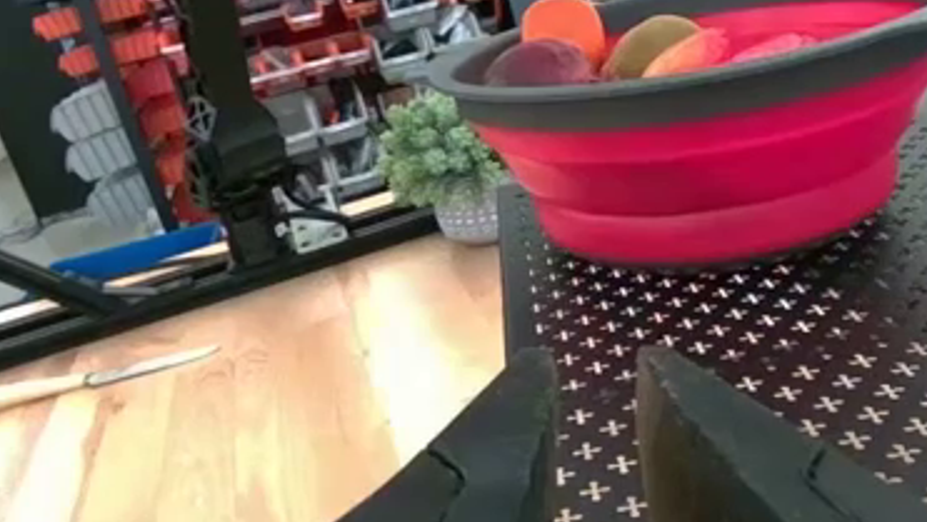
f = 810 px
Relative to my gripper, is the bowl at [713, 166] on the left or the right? Right
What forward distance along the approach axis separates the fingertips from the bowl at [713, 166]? 5.6 inches
